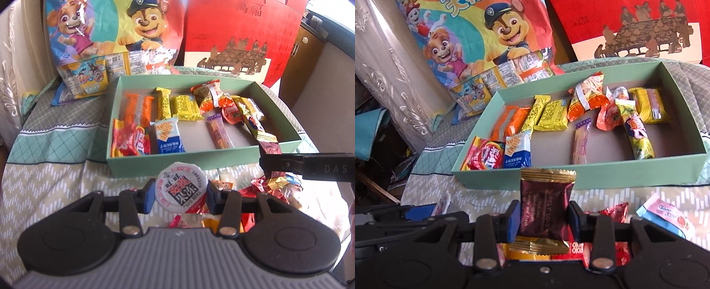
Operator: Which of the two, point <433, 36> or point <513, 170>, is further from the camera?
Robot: point <433, 36>
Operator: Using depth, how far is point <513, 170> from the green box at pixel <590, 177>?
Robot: 0.103 m
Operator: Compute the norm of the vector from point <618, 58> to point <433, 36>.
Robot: 0.484 m
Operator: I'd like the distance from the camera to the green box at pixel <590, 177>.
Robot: 0.240 m
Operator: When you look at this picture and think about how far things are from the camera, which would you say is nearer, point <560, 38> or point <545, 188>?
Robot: point <545, 188>
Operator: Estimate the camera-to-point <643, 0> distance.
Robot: 0.314 m
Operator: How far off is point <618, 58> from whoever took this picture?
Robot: 0.434 m
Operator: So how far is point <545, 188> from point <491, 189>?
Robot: 0.231 m
